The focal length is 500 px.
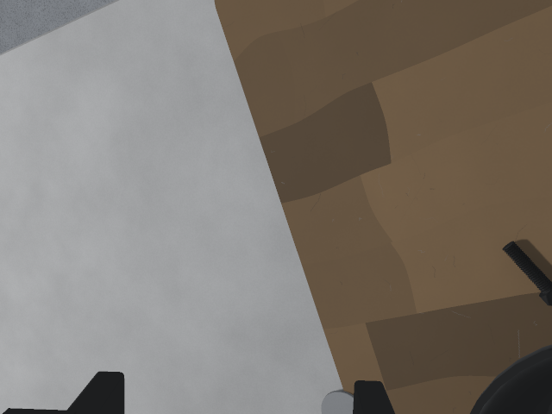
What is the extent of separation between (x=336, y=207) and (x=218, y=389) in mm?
131

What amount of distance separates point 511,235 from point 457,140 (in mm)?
47

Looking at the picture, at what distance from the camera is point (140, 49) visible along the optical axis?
0.279m

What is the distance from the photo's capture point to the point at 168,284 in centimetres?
29.5

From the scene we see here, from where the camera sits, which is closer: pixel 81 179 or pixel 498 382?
pixel 498 382

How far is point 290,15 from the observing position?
24.1cm

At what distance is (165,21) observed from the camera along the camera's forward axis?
0.271 meters

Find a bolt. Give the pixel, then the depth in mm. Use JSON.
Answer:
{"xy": [536, 275], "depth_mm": 208}

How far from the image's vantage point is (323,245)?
251 mm

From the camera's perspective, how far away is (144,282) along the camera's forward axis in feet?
0.989

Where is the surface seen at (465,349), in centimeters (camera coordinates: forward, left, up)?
(23.1, -8.6, -6.5)

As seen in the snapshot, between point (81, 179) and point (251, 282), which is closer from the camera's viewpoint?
point (251, 282)

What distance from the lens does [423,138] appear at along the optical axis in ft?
0.738

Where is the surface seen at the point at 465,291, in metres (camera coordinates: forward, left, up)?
(0.227, -0.085, -0.038)

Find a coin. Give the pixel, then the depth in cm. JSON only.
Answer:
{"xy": [337, 403], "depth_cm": 25.8}

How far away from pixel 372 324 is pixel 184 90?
0.513 ft

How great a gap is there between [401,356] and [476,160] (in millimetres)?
99

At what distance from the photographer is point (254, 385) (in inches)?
11.07
